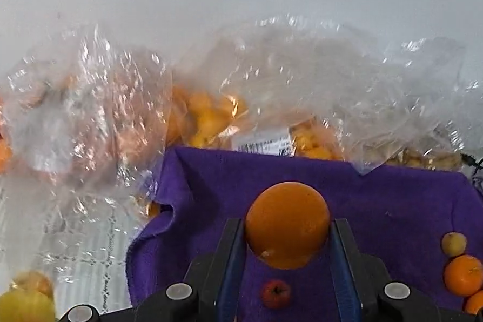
Moving a pointer leftward across the image, is the smooth orange fruit seen at x=287, y=223 reached after the dull yellow-green fruit seen at x=455, y=240?

Yes.

With a horizontal ruler's zero at the left edge of the photo, which has the larger reading, the dull yellow-green fruit seen at x=455, y=240 or the smooth orange fruit seen at x=287, y=223?

The dull yellow-green fruit.

Facing the lens head-on, would the small orange seen at x=464, y=272 be off to your right or left?

Left.

Judging sizes from this photo as if everything were the same distance away, would you underestimate or overestimate the size of the smooth orange fruit seen at x=287, y=223 relative to the small orange seen at x=464, y=272?

Overestimate.

